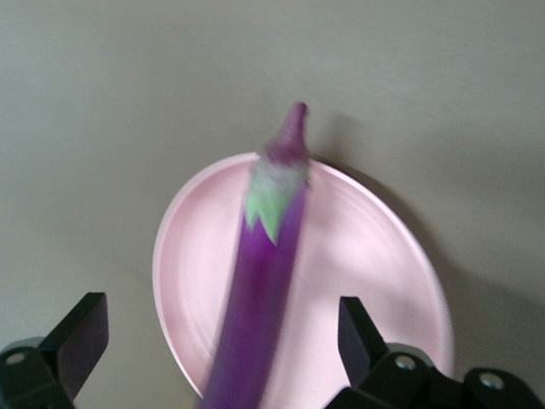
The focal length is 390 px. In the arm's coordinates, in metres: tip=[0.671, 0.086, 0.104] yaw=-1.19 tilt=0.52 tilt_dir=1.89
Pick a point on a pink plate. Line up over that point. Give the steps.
Pink plate: pixel (359, 251)
Going straight down, the gripper lands at: (280, 279)
Error right in the image ~ 0.032 m
Error up in the image ~ 0.009 m
Image right, in the arm's axes = (cos(yaw), sin(yaw)) = (cos(-1.19), sin(-1.19)) = (0.372, -0.928)
Image up, in the arm's axes = (-sin(yaw), cos(yaw)) = (0.928, 0.372)
Move = error right * image right + error up * image up = 0.032 * (0.372, -0.928) + 0.009 * (0.928, 0.372) = (0.020, -0.026) m
Goal = tip + move = (0.671, 0.086) + (0.020, -0.026) = (0.691, 0.060) m
Length of the move = sqrt(0.020**2 + (-0.026)**2) = 0.033 m
Already lined up (within 0.02 m)? 0.033 >= 0.02, so no
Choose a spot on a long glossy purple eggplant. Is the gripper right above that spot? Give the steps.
Long glossy purple eggplant: pixel (276, 198)
Going straight down, the gripper lands at: (280, 279)
Error right in the image ~ 0.002 m
Error up in the image ~ 0.045 m
Image right, in the arm's axes = (cos(yaw), sin(yaw)) = (cos(-1.19), sin(-1.19)) = (0.372, -0.928)
Image up, in the arm's axes = (-sin(yaw), cos(yaw)) = (0.928, 0.372)
Move = error right * image right + error up * image up = 0.002 * (0.372, -0.928) + 0.045 * (0.928, 0.372) = (0.043, 0.015) m
Goal = tip + move = (0.671, 0.086) + (0.043, 0.015) = (0.714, 0.101) m
Length of the move = sqrt(0.043**2 + 0.015**2) = 0.046 m
Lined up (within 0.02 m)? 0.046 >= 0.02, so no
